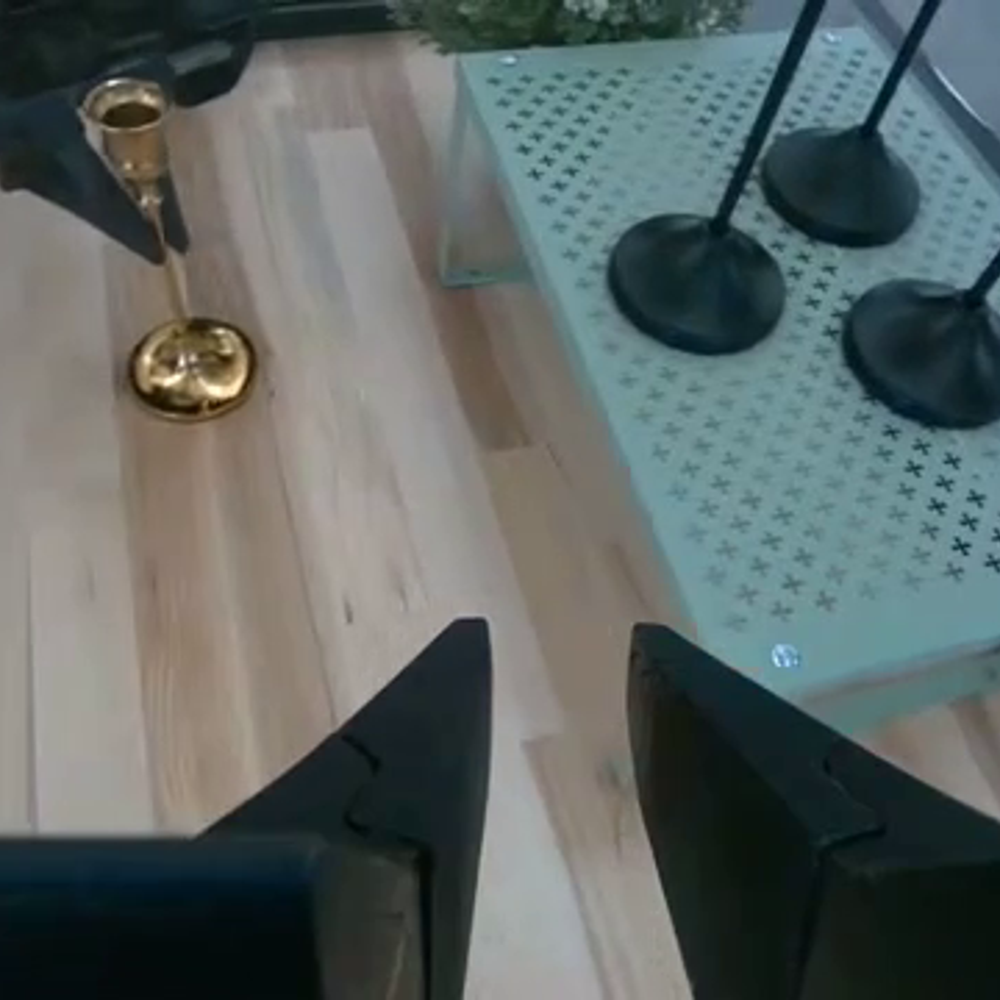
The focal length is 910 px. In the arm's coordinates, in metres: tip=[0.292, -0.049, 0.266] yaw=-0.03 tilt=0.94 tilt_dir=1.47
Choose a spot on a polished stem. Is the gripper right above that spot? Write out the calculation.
Polished stem: pixel (787, 79)
Where the gripper would land: (432, 955)
Error right in the picture ~ 0.092 m
Error up in the picture ~ 0.223 m
Picture right, in the arm's axes = (cos(yaw), sin(yaw)) = (cos(-0.03), sin(-0.03)) = (1.000, -0.030)
Picture up, in the arm's axes = (-sin(yaw), cos(yaw)) = (0.030, 1.000)
Move = error right * picture right + error up * picture up = 0.092 * (1.000, -0.030) + 0.223 * (0.030, 1.000) = (0.099, 0.220) m
New position = tip + move = (0.292, -0.049) + (0.099, 0.220) = (0.391, 0.171) m
Length of the move = sqrt(0.099**2 + 0.220**2) = 0.241 m
Lined up (within 0.02 m)? 0.241 >= 0.02, so no
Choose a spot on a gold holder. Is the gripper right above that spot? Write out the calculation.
Gold holder: pixel (193, 362)
Where the gripper would land: (432, 955)
Error right in the picture ~ -0.133 m
Error up in the picture ~ 0.274 m
Picture right, in the arm's axes = (cos(yaw), sin(yaw)) = (cos(-0.03), sin(-0.03)) = (1.000, -0.030)
Picture up, in the arm's axes = (-sin(yaw), cos(yaw)) = (0.030, 1.000)
Move = error right * picture right + error up * picture up = -0.133 * (1.000, -0.030) + 0.274 * (0.030, 1.000) = (-0.125, 0.278) m
New position = tip + move = (0.292, -0.049) + (-0.125, 0.278) = (0.167, 0.229) m
Length of the move = sqrt((-0.125)**2 + 0.278**2) = 0.305 m
Lined up (within 0.02 m)? 0.305 >= 0.02, so no
